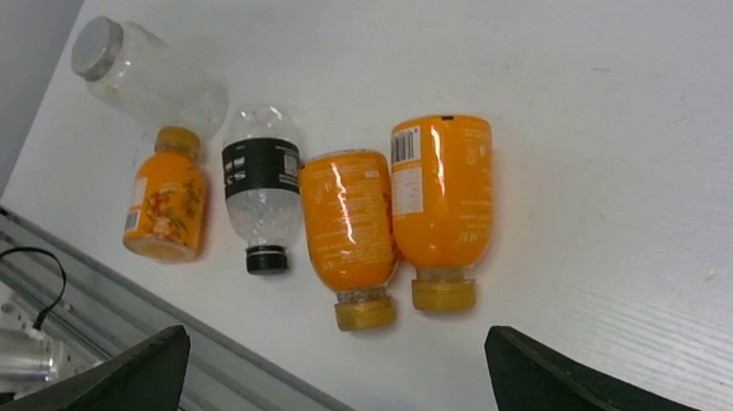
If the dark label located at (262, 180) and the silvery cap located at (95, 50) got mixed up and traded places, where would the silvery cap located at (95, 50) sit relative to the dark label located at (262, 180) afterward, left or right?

Right.

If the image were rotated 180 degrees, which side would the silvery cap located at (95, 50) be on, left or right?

Right.

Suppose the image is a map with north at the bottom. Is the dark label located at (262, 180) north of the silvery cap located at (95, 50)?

Yes.

